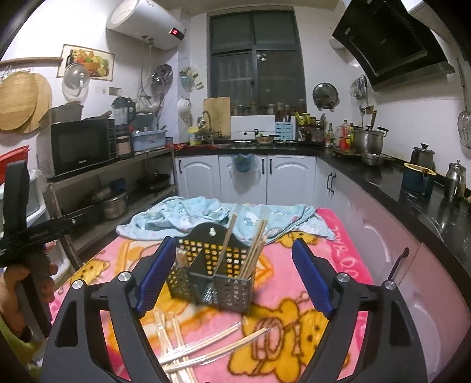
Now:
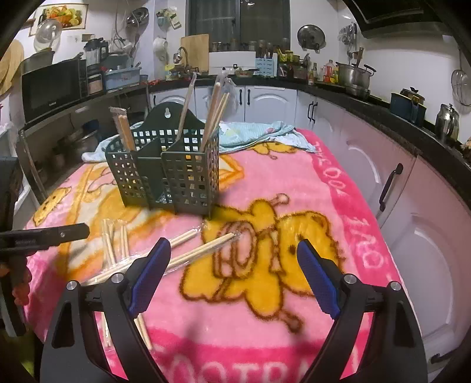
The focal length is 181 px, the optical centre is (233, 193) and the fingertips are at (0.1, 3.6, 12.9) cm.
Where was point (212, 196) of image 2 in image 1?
[250, 299]
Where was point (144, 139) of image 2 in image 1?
[190, 247]
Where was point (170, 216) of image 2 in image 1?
[215, 312]
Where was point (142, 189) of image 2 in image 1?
[190, 291]
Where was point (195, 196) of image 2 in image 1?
[237, 302]
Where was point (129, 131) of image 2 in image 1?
[184, 256]
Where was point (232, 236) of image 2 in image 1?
[266, 330]
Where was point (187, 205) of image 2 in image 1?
[230, 306]
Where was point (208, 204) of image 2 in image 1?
[247, 306]
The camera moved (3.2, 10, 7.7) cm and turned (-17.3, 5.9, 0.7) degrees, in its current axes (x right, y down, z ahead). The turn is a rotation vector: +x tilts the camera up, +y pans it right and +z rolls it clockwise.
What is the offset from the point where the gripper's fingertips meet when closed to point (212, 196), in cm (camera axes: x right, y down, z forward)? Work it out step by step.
Same point in image 1: (250, 299)
Lens distortion: too large to triangulate
Depth by eye ≈ 27.8 cm
Right of the camera = (x - centre x) × depth / focal length = (212 - 233) × 27.8 / 181 = -3.2 cm
Down from the camera = (y - centre y) × depth / focal length = (196 - 193) × 27.8 / 181 = 0.5 cm
From the fingertips = (right, down, depth) - fingertips = (-3.2, 0.5, 27.8) - (0.1, 3.6, 12.9) = (-3.3, -3.1, 14.9) cm
Between the fingers? no
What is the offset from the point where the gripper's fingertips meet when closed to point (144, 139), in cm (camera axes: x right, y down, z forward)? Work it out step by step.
Same point in image 1: (190, 247)
Lens distortion: too large to triangulate
Depth by eye ≈ 28.8 cm
Right of the camera ≈ -16.1 cm
Down from the camera ≈ -9.8 cm
From the fingertips = (right, down, depth) - fingertips = (-16.1, -9.8, 28.8) - (0.1, 3.6, 12.9) = (-16.2, -13.4, 15.9) cm
Between the fingers? no
